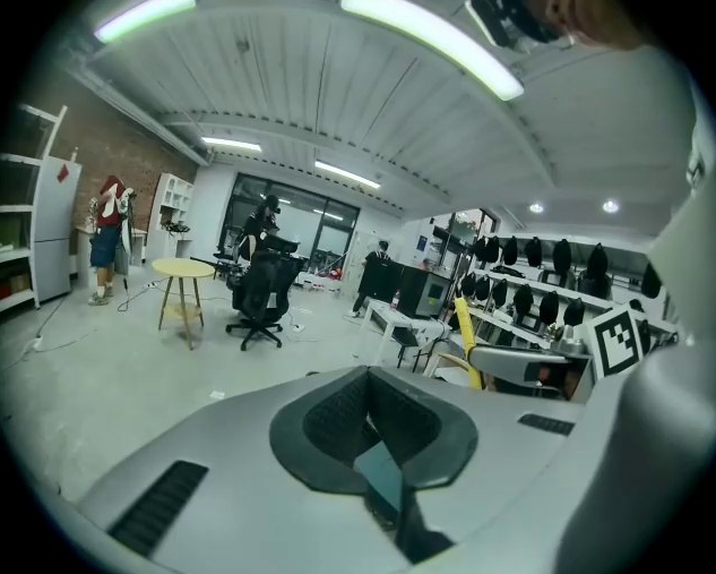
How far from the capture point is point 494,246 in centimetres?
140.7

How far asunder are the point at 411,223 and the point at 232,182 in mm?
5025

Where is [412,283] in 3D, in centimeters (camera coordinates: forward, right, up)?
(159.7, 52.2, 3.2)

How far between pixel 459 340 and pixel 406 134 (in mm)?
2588

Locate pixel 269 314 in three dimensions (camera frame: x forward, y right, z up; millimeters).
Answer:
(1549, -855, -264)

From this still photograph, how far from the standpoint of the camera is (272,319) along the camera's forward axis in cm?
159.2

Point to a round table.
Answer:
[182, 270]

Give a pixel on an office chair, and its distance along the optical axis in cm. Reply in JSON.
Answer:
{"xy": [261, 296], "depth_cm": 147.8}

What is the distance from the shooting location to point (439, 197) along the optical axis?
2.776 metres

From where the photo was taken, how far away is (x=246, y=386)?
3.625 ft

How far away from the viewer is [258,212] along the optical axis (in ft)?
5.598

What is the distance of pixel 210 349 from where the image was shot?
129.5cm

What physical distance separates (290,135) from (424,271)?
106.72 inches

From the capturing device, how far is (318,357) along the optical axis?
180.0 cm

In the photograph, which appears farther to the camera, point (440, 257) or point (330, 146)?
point (440, 257)

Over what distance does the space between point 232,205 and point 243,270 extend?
11.292 ft

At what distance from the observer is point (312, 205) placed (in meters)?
4.215

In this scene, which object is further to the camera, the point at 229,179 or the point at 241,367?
the point at 229,179

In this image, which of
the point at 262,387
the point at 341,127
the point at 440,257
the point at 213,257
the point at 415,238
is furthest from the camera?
the point at 440,257
